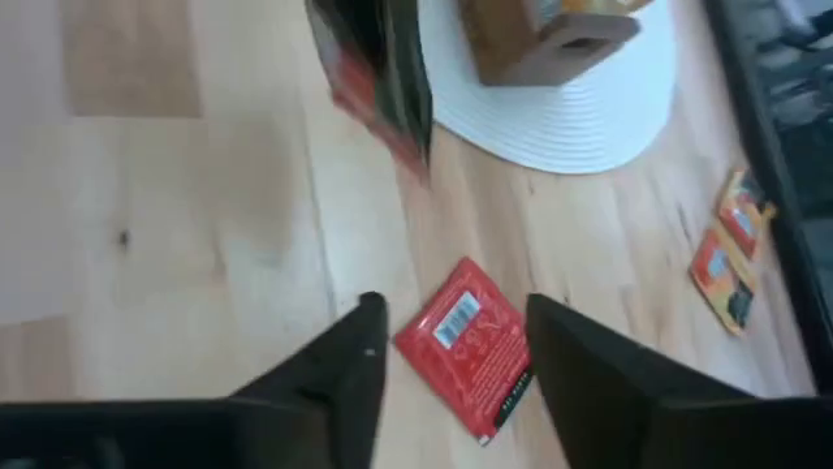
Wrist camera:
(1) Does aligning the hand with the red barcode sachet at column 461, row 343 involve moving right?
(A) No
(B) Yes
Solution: (B) Yes
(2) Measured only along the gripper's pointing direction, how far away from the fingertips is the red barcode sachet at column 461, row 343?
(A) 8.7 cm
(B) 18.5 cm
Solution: (A) 8.7 cm
